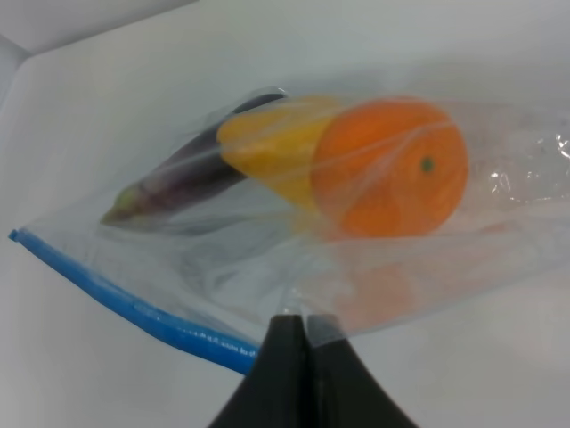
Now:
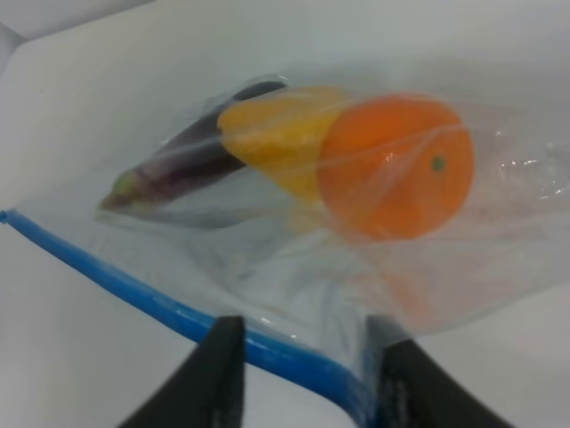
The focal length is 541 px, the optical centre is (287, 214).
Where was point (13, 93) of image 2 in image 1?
[19, 107]
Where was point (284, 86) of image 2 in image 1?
[282, 97]
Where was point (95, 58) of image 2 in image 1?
[99, 71]
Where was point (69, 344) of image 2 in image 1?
[75, 356]
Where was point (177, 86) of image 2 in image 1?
[180, 97]
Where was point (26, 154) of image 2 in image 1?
[32, 167]
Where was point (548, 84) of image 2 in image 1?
[546, 91]
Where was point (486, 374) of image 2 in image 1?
[489, 382]
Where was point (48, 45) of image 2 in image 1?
[53, 60]
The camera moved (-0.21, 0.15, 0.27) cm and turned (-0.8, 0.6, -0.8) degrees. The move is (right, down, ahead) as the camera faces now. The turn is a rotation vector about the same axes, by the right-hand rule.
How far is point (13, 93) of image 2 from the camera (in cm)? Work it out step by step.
Same point in image 1: (19, 107)
Lens distortion: small
Corrected for the turn = (19, 107) rotated by (0.8, -0.6, 0.8) degrees = (13, 95)
Parallax in y = 95 - 93 = 2 px, too small to triangulate
Depth: about 68.0 cm
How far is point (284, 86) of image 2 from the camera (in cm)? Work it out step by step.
Same point in image 1: (282, 97)
Lens distortion: small
Corrected for the turn = (282, 97) rotated by (0.8, -0.6, 0.8) degrees = (278, 89)
Parallax in x = 278 - 284 = -6 px, too small to triangulate
Depth: about 40.3 cm
